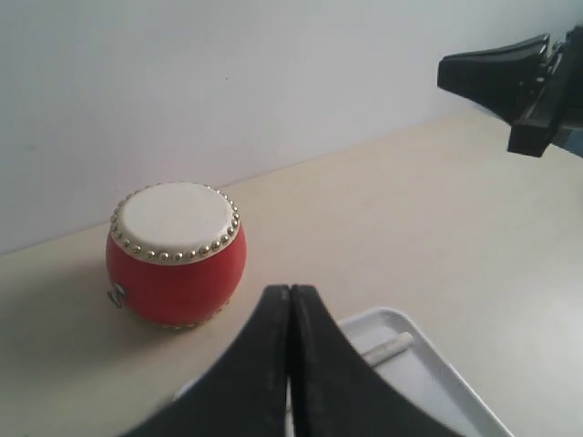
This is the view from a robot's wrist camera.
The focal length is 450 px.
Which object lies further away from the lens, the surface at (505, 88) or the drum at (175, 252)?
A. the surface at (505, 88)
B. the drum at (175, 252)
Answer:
B.
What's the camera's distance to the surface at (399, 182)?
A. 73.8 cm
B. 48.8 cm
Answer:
A.
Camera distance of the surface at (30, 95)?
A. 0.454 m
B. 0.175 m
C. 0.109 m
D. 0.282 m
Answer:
A.
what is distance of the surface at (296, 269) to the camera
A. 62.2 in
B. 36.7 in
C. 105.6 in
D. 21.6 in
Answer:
D.
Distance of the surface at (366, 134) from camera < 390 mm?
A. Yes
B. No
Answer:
B.
